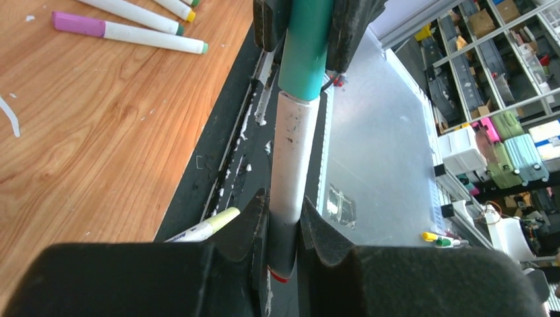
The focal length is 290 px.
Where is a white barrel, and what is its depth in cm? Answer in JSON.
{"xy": [296, 112], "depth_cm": 8.2}
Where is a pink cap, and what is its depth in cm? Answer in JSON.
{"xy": [72, 23], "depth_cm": 20.0}
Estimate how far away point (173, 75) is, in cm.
25.4
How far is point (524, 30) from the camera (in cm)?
398.3
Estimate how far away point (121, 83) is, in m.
0.218
